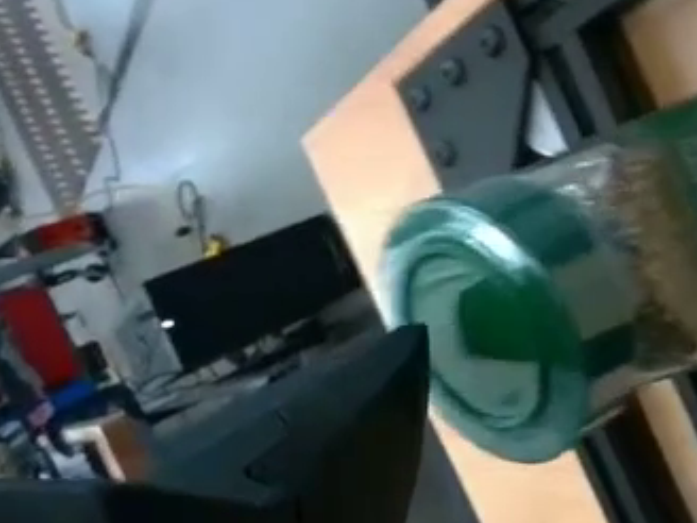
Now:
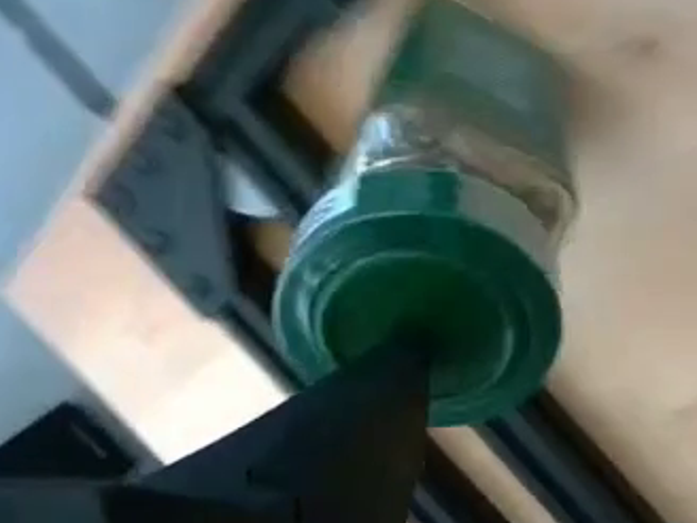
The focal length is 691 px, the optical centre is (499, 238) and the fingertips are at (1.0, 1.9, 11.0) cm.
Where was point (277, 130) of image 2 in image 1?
[598, 72]
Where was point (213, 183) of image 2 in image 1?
[522, 109]
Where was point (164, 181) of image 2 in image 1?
[465, 93]
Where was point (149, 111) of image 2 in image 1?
[470, 12]
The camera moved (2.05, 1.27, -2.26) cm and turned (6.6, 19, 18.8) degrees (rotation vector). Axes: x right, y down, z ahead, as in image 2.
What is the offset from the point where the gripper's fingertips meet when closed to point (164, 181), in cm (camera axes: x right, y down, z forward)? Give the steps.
In image 1: (465, 93)
Lens distortion: small
Corrected for the turn = (465, 93) rotated by (-6.6, -19, -18.8) degrees = (193, 224)
Parallax in y = 224 − 181 = 43 px
Pixels from centre = 224 − 238 = -14 px
Depth = (focal length × move down − pixels from centre × move ahead) ÷ parallax = (691 × 1.27 − (-14) × (-2.26)) ÷ 43 = (877.57 − 31.64) ÷ 43 = 845.93 ÷ 43 = 19.7 cm
Right of the camera = (x − centre x) × depth ÷ focal length = (164 − 499) × 19.7 ÷ 691 = -9.6 cm
Down from the camera = (y − centre y) × depth ÷ focal length = (181 − 238) × 19.7 ÷ 691 = -1.6 cm
Offset = (right, down, depth) − fingertips = (-9.6, -1.6, 19.7) − (1.0, 1.9, 11.0) = (-10.6, -3.5, 8.7) cm
If I closed now, would that point be between the fingertips? no
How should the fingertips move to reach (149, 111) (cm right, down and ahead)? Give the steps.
In image 1: (470, 12)
Lens distortion: small, but there's too little parallax to triangulate reliably
Depth ≈ 19.7 cm
Right of the camera = (x − centre x) × depth ÷ focal length = (149 − 499) × 19.7 ÷ 691 = -10.0 cm
Down from the camera = (y − centre y) × depth ÷ focal length = (111 − 238) × 19.7 ÷ 691 = -3.6 cm
Offset = (right, down, depth) − fingertips = (-10.0, -3.6, 19.7) − (1.0, 1.9, 11.0) = (-11.0, -5.5, 8.7) cm
If I closed now, would that point be between the fingertips? no
